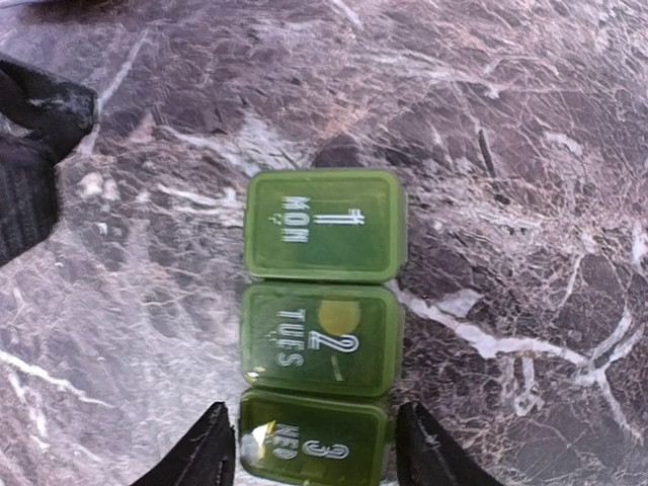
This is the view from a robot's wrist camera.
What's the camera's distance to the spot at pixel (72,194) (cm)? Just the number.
13.6
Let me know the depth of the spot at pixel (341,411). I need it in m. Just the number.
0.078
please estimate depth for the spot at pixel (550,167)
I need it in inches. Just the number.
3.8
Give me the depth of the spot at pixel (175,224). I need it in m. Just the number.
0.121
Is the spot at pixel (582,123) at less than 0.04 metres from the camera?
no
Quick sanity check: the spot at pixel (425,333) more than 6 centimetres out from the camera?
yes
